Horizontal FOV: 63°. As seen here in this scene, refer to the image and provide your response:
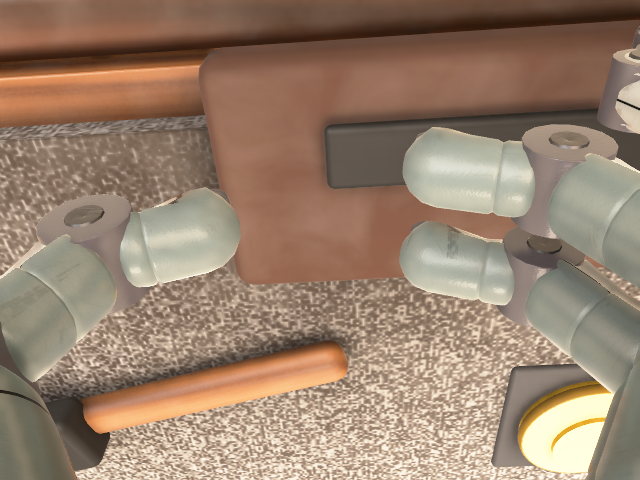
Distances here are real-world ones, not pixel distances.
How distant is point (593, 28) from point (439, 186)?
19.7 cm

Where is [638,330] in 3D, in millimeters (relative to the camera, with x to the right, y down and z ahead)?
(53, 15, 86)

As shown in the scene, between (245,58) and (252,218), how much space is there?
0.085m

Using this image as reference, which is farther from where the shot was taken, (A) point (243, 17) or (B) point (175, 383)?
(B) point (175, 383)

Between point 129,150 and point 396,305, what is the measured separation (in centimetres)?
21.2

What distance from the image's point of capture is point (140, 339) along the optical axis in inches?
15.87

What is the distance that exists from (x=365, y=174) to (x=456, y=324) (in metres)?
0.184

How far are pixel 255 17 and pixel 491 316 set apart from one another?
0.873 ft

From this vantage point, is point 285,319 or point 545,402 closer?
point 285,319

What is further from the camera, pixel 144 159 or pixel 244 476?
pixel 244 476

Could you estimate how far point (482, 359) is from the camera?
41.7 cm

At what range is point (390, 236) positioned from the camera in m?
0.293

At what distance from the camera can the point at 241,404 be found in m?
0.449

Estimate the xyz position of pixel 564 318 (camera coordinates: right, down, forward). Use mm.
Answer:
(45, 15, 96)

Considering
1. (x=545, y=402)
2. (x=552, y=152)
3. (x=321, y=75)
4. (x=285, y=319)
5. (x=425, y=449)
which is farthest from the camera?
(x=425, y=449)

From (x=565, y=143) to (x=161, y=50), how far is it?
11.48 inches

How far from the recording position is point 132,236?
10.1 centimetres

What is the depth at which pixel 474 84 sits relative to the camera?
24.3cm

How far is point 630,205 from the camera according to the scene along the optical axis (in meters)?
0.078

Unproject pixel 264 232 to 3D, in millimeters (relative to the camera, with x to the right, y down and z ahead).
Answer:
(-31, -4, 291)

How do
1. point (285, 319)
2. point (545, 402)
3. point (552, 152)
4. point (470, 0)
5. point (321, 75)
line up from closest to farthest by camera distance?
1. point (552, 152)
2. point (321, 75)
3. point (470, 0)
4. point (285, 319)
5. point (545, 402)

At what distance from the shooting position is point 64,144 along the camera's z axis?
30.9 centimetres

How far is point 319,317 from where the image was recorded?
390mm
